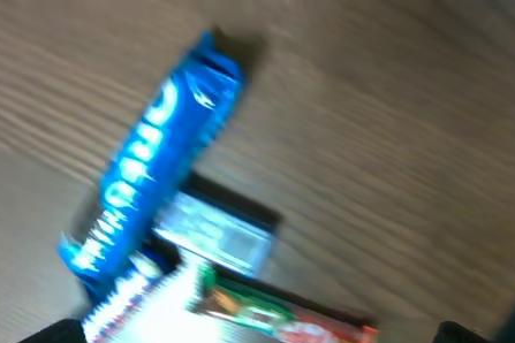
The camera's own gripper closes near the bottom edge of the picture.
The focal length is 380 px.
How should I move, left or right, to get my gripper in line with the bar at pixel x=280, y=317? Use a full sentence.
To grasp the bar at pixel x=280, y=317, the jaws have to slide right.
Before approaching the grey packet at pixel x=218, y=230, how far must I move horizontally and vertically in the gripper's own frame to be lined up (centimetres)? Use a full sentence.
To line the gripper up with the grey packet at pixel x=218, y=230 in its own frame, it should move 2.5 cm to the left and 5.6 cm down.
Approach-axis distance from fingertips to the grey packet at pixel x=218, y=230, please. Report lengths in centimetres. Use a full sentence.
The forward distance from the fingertips along the gripper's axis to the grey packet at pixel x=218, y=230 is 15.5 cm.
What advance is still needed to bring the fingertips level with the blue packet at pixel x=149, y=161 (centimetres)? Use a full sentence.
Along the gripper's pointing direction, the blue packet at pixel x=149, y=161 lies ahead of the fingertips by 15.2 cm.
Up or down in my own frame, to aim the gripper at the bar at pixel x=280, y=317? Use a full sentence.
In the gripper's frame, pointing straight at the bar at pixel x=280, y=317 requires the gripper to move down.
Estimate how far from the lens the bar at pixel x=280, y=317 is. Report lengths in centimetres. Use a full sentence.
Measured from the camera, the bar at pixel x=280, y=317 is 27.2 cm away.
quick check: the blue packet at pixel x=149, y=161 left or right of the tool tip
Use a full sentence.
With respect to the fingers, the blue packet at pixel x=149, y=161 is located on the left.
